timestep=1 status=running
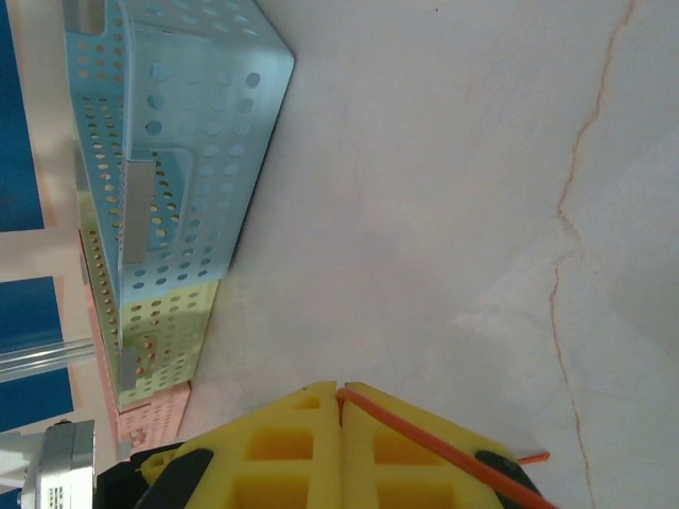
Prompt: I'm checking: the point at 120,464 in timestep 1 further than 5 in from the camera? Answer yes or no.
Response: Yes.

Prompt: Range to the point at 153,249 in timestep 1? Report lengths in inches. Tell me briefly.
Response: 10.4 in.

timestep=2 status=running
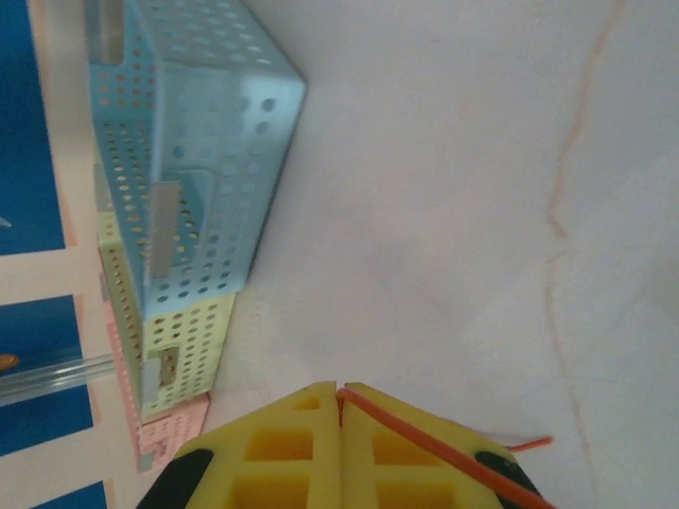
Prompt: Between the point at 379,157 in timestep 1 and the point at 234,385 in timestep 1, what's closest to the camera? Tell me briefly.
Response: Looks like the point at 379,157 in timestep 1.

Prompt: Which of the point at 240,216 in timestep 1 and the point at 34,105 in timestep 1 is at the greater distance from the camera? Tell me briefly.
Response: The point at 34,105 in timestep 1 is farther.

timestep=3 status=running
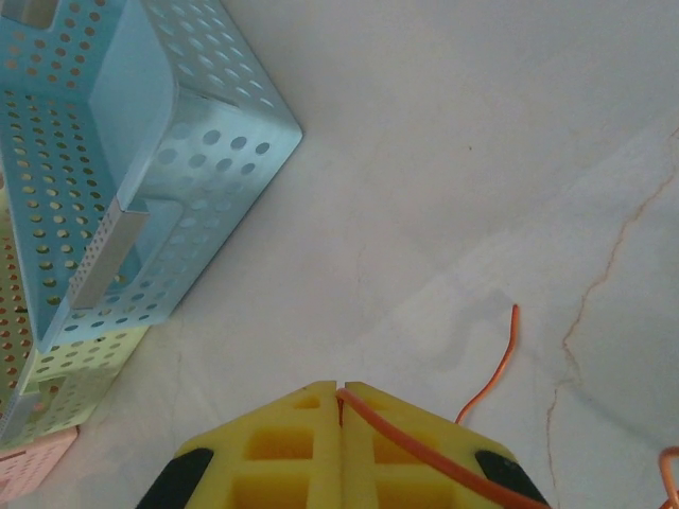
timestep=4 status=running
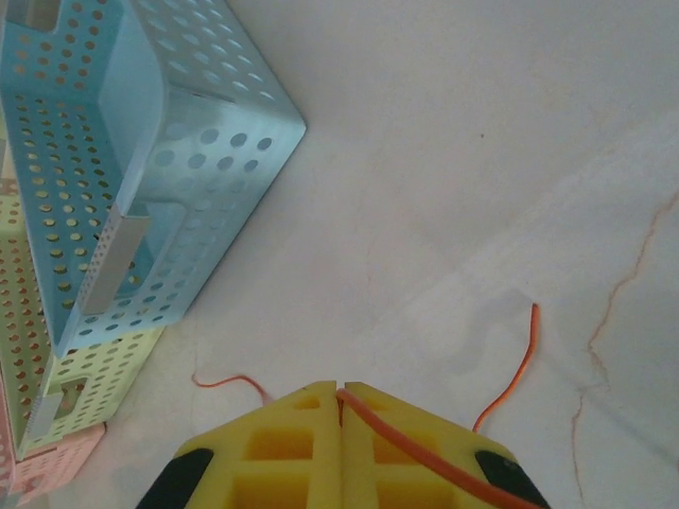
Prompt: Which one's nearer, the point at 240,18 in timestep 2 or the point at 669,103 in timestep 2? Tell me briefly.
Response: Closer: the point at 669,103 in timestep 2

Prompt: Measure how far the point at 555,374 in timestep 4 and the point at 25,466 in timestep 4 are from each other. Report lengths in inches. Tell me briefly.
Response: Estimated: 18.9 in.

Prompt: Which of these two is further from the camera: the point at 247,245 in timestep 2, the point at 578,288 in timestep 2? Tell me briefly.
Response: The point at 247,245 in timestep 2 is the farther one.

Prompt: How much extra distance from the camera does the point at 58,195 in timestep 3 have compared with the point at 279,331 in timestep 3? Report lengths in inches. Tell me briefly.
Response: 3.8 in behind.

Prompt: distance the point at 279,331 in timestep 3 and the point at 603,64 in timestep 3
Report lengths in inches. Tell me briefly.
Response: Just about 7.5 in.

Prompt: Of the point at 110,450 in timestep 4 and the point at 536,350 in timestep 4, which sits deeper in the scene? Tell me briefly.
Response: The point at 110,450 in timestep 4 is deeper.

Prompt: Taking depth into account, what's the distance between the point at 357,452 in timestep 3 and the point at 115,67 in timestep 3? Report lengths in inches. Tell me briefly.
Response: Straight line: 16.9 in.

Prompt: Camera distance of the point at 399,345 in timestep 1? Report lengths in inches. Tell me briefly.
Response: I'd estimate 7.1 in.

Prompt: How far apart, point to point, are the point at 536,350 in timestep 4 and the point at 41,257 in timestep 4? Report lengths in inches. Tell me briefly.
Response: Best guess: 12.5 in.

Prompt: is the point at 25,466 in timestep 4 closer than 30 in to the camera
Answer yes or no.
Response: Yes.

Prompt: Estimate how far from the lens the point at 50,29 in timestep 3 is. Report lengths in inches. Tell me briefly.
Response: 14.2 in, roughly.

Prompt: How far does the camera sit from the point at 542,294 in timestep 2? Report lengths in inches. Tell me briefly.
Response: It's roughly 5.3 in from the lens.

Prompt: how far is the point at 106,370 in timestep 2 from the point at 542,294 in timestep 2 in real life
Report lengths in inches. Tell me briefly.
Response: 39.9 in

